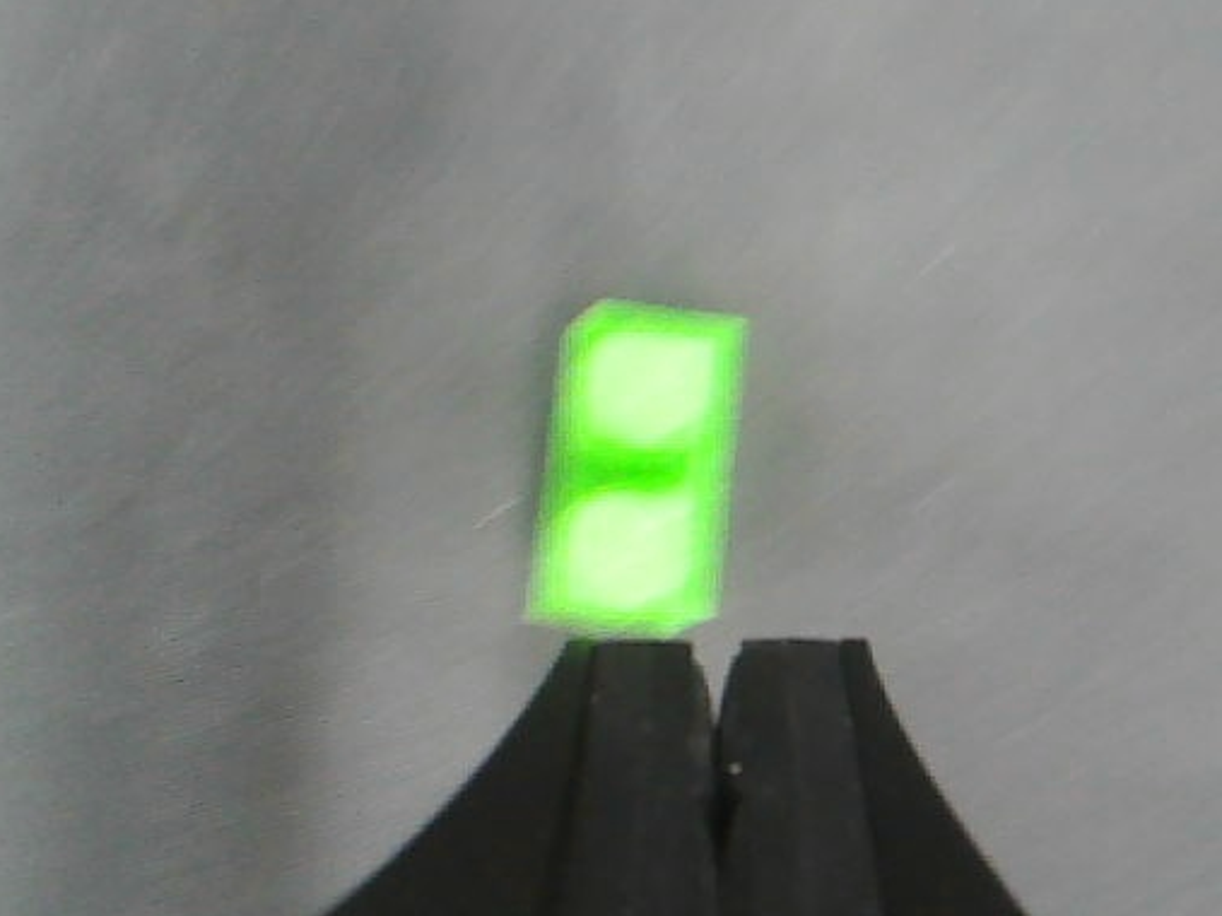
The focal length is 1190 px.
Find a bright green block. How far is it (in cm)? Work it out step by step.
Position in the image: (639, 471)
Opposite edges: (545, 461), (732, 483)
Size in pixels = √((732 - 545)² + (483 - 461)²) = 188 px
Actual size ≈ 4.2 cm
Distance from the camera = focal length · actual size / size in pixels = 1190 · 4.2 / 188 = 26.6 cm
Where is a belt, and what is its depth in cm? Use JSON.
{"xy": [1158, 218], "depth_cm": 26.9}
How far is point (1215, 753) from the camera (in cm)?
26.4
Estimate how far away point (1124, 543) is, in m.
0.265
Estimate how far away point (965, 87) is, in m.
0.270
